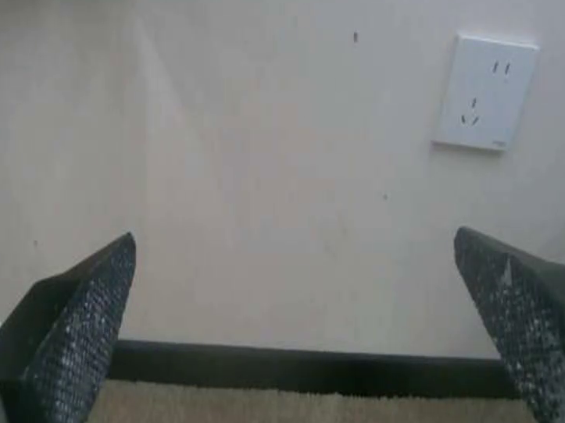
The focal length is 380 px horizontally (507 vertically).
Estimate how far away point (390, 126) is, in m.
0.426
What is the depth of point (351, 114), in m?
0.420
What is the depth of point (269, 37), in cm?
38.9
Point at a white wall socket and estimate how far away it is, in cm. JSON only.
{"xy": [484, 92], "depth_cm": 40.7}
